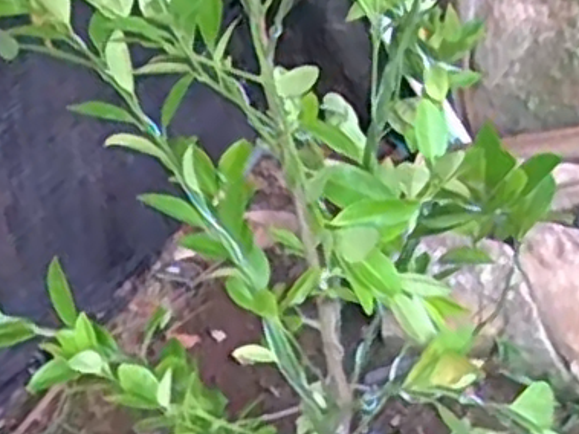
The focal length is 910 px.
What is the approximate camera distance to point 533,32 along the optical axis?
182.5 centimetres

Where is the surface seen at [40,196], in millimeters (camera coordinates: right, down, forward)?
(-395, -33, 1476)

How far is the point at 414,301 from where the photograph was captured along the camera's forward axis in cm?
49.6

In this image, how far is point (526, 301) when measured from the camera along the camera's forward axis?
135.6 centimetres

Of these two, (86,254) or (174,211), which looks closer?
(174,211)

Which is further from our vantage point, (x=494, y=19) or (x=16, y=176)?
(x=494, y=19)

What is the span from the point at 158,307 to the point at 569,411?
2.332 ft

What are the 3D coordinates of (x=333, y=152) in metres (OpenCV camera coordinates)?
(0.023, -0.033, 0.460)

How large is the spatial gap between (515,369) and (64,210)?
0.759 meters

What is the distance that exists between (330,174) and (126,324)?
1.193m

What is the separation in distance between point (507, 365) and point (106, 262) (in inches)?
27.40

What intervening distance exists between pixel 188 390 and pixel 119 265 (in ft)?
3.089

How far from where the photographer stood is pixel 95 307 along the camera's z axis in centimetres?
156.8

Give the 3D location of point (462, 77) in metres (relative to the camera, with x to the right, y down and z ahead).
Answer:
(0.112, -0.091, 0.581)

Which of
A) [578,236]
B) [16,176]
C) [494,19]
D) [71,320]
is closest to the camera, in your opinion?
[71,320]

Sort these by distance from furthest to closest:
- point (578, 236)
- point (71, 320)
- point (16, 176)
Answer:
point (16, 176)
point (578, 236)
point (71, 320)

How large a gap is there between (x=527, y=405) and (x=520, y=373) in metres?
0.867

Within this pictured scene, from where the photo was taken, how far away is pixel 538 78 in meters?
1.809

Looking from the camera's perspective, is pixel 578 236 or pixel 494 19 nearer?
pixel 578 236

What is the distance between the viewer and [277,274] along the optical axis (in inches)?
26.41

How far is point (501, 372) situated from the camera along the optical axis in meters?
1.328

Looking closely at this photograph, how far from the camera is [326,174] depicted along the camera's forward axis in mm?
428

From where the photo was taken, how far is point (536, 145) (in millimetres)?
1485
